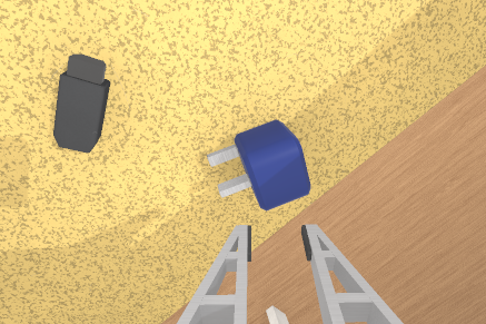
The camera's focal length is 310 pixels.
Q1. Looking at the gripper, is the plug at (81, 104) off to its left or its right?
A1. The plug at (81, 104)? left.

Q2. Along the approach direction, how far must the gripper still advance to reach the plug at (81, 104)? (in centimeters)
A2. 4.5 centimetres from the fingertips.

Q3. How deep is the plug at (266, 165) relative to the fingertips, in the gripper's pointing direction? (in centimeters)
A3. Around 3.8 centimetres forward.

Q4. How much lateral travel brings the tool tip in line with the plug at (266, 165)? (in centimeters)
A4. Approximately 0.2 centimetres left.

